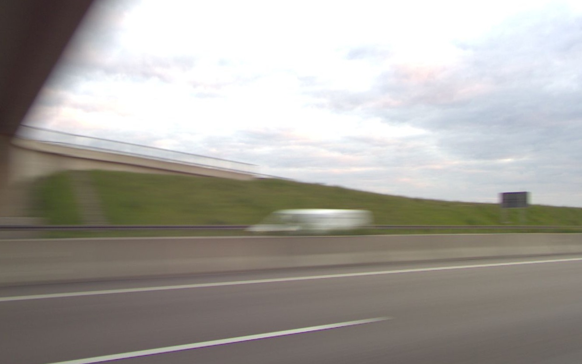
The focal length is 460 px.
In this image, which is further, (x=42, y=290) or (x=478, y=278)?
(x=478, y=278)

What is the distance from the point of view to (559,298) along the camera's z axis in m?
9.18

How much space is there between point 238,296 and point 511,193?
5886 cm

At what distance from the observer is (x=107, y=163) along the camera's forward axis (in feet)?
122

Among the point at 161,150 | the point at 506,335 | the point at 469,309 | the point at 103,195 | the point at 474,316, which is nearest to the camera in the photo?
the point at 506,335

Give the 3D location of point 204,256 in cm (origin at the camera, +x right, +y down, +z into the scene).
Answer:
(-199, 165, 1048)

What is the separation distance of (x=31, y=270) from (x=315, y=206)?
36.7 m

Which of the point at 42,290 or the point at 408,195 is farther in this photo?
the point at 408,195

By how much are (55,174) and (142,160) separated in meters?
7.65

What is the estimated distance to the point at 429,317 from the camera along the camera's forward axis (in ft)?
23.0

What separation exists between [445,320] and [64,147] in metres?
34.7

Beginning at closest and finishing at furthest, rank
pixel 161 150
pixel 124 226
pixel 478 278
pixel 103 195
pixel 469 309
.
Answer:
1. pixel 469 309
2. pixel 478 278
3. pixel 124 226
4. pixel 103 195
5. pixel 161 150

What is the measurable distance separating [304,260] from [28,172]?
1092 inches

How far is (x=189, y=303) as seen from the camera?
287 inches

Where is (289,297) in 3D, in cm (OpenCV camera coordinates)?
(-3, 192, 798)

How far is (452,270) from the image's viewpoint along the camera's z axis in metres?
12.8

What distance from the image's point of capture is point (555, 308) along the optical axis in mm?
8178

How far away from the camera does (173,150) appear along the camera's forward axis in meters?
40.8

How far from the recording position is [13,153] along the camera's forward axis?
27822mm

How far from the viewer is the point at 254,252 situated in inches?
444

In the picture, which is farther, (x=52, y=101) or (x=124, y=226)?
(x=124, y=226)

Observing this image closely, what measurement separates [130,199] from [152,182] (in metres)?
3.86

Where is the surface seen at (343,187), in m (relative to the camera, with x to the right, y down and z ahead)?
(5.47, 0.59, 50.95)
